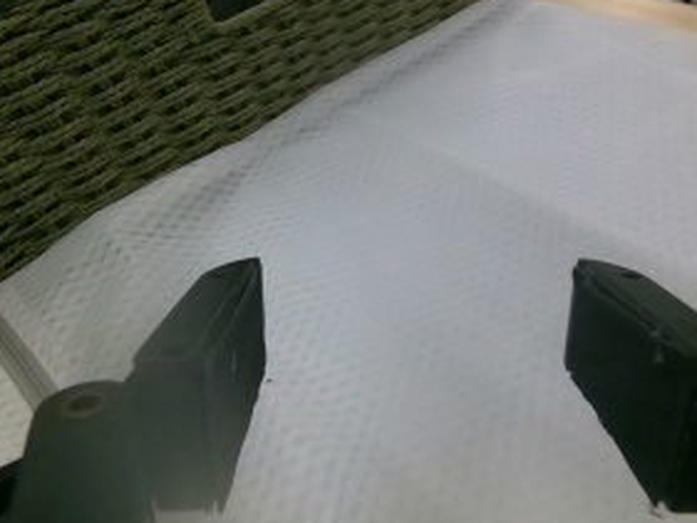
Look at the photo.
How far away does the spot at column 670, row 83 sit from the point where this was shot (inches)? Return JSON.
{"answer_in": 11.8}
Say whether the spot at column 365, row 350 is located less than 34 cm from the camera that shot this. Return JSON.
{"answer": true}
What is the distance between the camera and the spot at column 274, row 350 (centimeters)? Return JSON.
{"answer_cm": 22.3}
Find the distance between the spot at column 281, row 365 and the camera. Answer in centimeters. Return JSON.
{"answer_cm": 21.8}
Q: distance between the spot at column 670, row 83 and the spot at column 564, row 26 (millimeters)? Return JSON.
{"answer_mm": 89}
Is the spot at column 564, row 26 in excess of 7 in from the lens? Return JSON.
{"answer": true}
